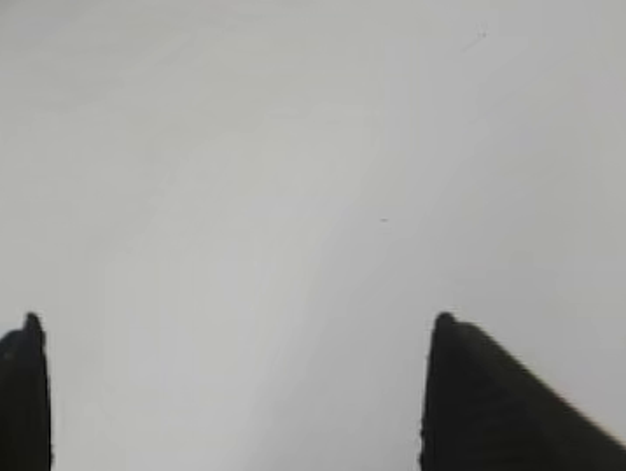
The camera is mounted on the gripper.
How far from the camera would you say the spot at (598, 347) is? Depth: 14.8 in.
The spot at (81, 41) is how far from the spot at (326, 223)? I'd say 6.9 in.
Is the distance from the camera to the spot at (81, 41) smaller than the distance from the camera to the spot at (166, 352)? No
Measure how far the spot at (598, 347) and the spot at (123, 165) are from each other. My estimate is 9.0 in.
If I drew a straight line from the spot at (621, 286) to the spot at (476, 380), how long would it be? Best guess: 12.2 in.
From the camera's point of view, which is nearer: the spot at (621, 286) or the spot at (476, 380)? That would be the spot at (476, 380).
